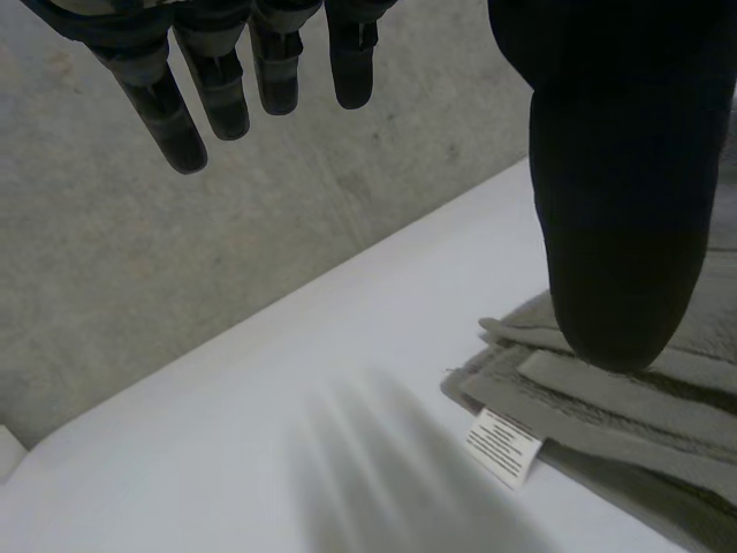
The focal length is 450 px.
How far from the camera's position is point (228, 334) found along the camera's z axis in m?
0.68

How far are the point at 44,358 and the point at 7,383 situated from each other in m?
0.06

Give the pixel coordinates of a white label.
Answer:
[503,442]

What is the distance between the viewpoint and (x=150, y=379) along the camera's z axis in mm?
650

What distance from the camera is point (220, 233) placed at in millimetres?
670

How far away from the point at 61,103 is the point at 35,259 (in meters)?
0.21

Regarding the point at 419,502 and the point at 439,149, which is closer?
the point at 419,502

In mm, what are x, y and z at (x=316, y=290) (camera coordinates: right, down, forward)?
(-79, 16, 670)

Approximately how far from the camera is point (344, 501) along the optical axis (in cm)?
27.5

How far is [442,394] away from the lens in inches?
12.69

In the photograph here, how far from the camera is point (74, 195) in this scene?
601mm

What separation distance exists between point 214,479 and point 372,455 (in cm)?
14.4

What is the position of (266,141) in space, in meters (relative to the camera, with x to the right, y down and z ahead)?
(-0.152, -0.206, 0.667)

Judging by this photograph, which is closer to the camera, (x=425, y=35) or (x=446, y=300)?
(x=446, y=300)

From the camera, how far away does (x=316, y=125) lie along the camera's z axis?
68.5 centimetres

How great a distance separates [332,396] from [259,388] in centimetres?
11.0

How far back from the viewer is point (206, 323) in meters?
0.69

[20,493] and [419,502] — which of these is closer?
[419,502]
